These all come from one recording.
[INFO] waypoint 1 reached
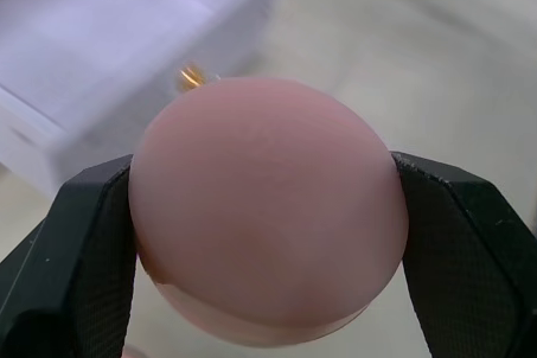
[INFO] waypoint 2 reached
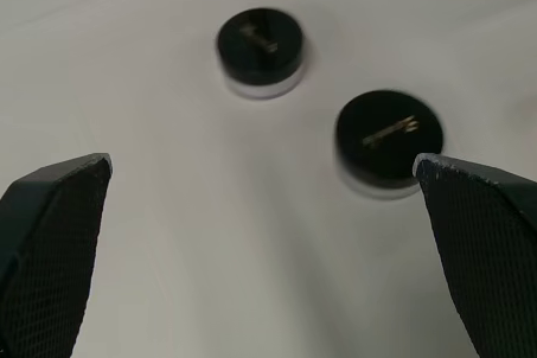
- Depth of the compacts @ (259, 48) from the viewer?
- ~0.273 m
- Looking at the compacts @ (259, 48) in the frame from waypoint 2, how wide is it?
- ~0.050 m
